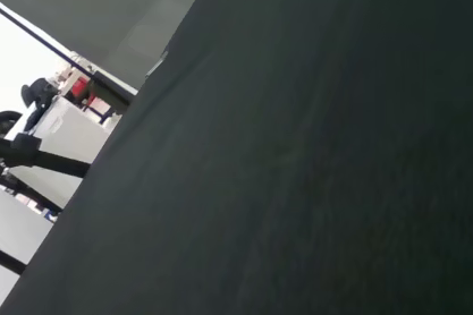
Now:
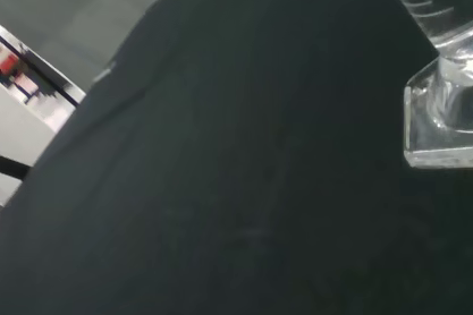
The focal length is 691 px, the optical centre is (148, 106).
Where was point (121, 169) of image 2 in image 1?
[170, 140]
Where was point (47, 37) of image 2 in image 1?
[109, 50]
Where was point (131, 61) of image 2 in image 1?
[181, 46]
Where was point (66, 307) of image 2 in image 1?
[117, 276]
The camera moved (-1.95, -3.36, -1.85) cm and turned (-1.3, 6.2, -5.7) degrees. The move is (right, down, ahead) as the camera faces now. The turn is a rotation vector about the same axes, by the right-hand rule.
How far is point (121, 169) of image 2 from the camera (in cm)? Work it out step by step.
Same point in image 1: (170, 140)
Lens distortion: small
Corrected for the turn = (170, 140) rotated by (1.3, -6.2, 5.7) degrees = (93, 123)
Parallax in y = 123 - 169 = -46 px
Pixels from centre = 123 - 106 = 17 px
Depth = (focal length * move down - pixels from centre * move ahead) / parallax = (691 * (-3.36) - 17 * (-1.85)) / (-46) = (-2321.76 - (-31.45)) / (-46) = -2290.31 / (-46) = 49.8 cm
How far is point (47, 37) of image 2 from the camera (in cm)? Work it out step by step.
Same point in image 1: (109, 50)
Lens distortion: small
Corrected for the turn = (109, 50) rotated by (1.3, -6.2, 5.7) degrees = (40, 26)
Parallax in y = 26 - 37 = -11 px
Pixels from centre = 26 - 106 = -80 px
Depth = (focal length * move down - pixels from centre * move ahead) / parallax = (691 * (-3.36) - (-80) * (-1.85)) / (-11) = (-2321.76 - 148) / (-11) = -2469.76 / (-11) = 224.5 cm
